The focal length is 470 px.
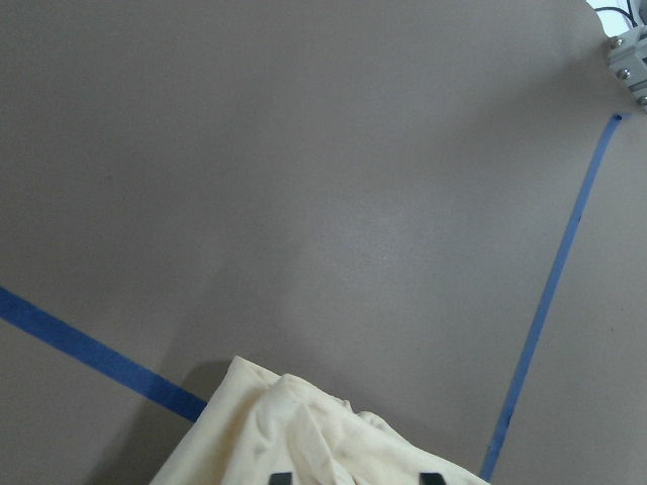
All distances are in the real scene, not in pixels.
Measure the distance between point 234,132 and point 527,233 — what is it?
0.687 ft

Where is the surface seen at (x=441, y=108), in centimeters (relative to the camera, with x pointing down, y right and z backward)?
(-8.7, 7.4, -29.9)

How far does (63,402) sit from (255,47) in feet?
0.618

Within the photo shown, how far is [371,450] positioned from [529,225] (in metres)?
0.188

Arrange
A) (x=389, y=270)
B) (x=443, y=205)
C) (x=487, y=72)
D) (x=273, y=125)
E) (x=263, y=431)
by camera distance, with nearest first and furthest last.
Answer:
1. (x=263, y=431)
2. (x=273, y=125)
3. (x=389, y=270)
4. (x=443, y=205)
5. (x=487, y=72)

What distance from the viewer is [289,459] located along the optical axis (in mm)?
193

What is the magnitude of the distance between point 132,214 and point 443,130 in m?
0.192

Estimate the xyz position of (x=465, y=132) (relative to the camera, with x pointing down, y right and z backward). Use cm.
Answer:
(-7.3, 9.2, -30.6)

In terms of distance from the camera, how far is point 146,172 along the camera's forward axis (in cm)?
21.3

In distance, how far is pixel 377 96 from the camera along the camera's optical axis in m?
0.277

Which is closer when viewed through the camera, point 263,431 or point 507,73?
point 263,431

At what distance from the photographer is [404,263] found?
0.894 feet

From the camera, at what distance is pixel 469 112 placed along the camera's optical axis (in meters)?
0.309

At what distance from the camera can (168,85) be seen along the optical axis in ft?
0.729

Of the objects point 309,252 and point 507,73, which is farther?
point 507,73

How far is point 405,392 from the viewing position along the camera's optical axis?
26.3 centimetres

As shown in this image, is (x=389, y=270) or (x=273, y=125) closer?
(x=273, y=125)

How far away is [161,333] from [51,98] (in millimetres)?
111

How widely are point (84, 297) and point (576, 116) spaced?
358 millimetres

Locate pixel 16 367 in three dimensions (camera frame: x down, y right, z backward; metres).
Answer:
(0.048, -0.120, -0.183)

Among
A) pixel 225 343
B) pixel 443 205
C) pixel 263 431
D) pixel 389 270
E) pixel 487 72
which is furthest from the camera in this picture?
pixel 487 72

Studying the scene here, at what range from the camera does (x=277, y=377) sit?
0.738 ft

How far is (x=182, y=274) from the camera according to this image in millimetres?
216
